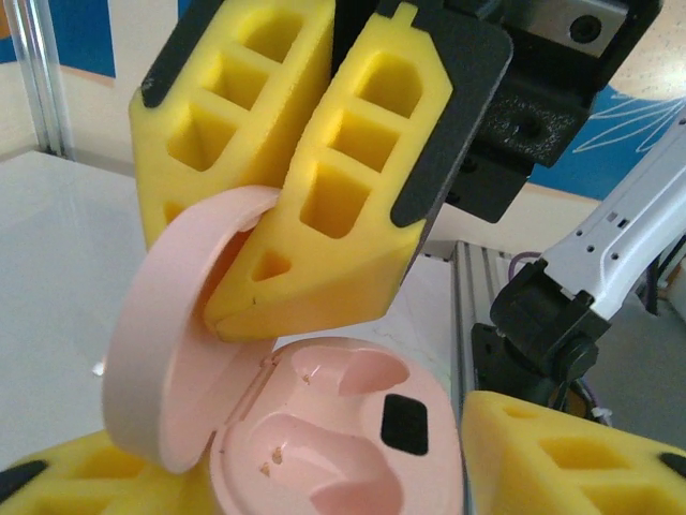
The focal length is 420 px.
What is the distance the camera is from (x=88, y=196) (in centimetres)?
60.7

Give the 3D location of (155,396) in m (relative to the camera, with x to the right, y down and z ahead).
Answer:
(-0.024, 0.018, 0.053)

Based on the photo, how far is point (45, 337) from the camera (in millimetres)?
394

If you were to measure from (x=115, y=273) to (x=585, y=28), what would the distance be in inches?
20.12

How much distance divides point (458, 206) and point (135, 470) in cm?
10.6

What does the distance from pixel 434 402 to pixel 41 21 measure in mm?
841

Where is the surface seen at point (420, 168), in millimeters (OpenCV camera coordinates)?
(12, -14, 68)

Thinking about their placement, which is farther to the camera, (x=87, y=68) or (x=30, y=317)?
(x=87, y=68)

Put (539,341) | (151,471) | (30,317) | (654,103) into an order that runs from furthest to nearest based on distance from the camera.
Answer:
(654,103) > (30,317) > (539,341) > (151,471)

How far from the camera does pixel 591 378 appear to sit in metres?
0.489

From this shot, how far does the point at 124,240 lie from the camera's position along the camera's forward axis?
0.539m

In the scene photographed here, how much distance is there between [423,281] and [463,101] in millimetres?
531

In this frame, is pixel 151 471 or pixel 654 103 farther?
pixel 654 103

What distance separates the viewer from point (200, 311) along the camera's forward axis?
68 mm

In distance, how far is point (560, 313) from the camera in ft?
1.105

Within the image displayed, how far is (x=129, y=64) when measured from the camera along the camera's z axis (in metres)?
0.664

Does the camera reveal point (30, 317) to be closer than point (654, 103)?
Yes

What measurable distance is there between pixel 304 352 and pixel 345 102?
0.161 feet

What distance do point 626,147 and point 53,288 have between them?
743 mm

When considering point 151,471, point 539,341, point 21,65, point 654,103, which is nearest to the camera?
point 151,471

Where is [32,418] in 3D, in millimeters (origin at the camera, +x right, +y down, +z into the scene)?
(-245, 128, 329)

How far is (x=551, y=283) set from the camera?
35.5 cm

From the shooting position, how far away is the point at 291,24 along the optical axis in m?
0.077
